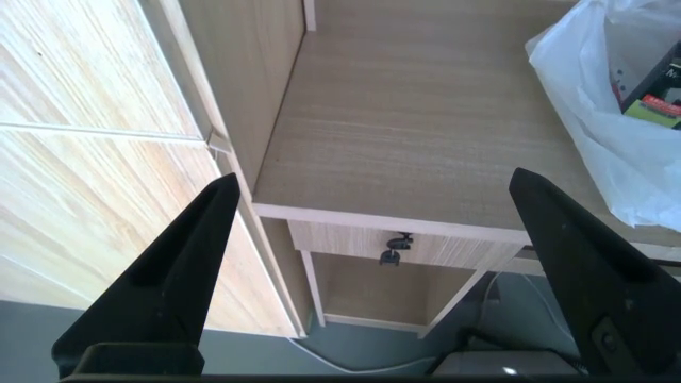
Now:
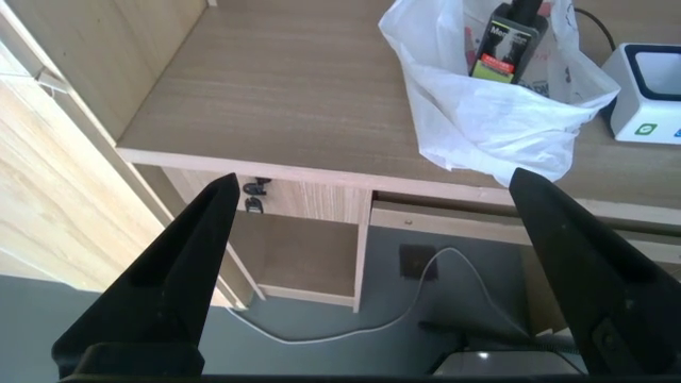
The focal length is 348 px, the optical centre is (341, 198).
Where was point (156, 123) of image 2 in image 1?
[291, 173]
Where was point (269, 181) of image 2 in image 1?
[410, 235]
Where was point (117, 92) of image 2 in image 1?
[254, 141]
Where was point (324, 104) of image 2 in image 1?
[469, 148]
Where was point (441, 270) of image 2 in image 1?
[503, 293]
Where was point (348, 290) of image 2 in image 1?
[420, 319]
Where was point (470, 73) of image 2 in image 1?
[623, 112]
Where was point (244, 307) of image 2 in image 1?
[304, 336]
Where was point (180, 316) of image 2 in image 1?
on the gripper
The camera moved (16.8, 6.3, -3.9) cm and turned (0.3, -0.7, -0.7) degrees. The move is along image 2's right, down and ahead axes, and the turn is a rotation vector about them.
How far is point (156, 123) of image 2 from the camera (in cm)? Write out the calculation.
In image 1: (291, 173)
Lens distortion: small
With the camera's turn undone = (291, 173) rotated by (-0.3, 0.7, 0.7) degrees = (296, 174)
Disparity in x = 296 - 156 = 140 px
Pixels from centre = 296 - 341 = -45 px
Depth = (focal length * move right - pixels from centre * move ahead) / disparity = (348 * 16.8 - (-45) * (-3.9)) / 140 = (5846.4 - 175.5) / 140 = 5670.9 / 140 = 40.5 cm
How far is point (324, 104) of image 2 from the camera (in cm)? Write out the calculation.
In image 1: (469, 148)
Lens distortion: small
With the camera's turn undone = (469, 148) rotated by (-0.3, 0.7, 0.7) degrees = (474, 151)
Disparity in x = 474 - 324 = 150 px
Pixels from centre = 474 - 341 = 133 px
Depth = (focal length * move right - pixels from centre * move ahead) / disparity = (348 * 16.8 - 133 * (-3.9)) / 150 = (5846.4 - (-518.7)) / 150 = 6365.1 / 150 = 42.4 cm
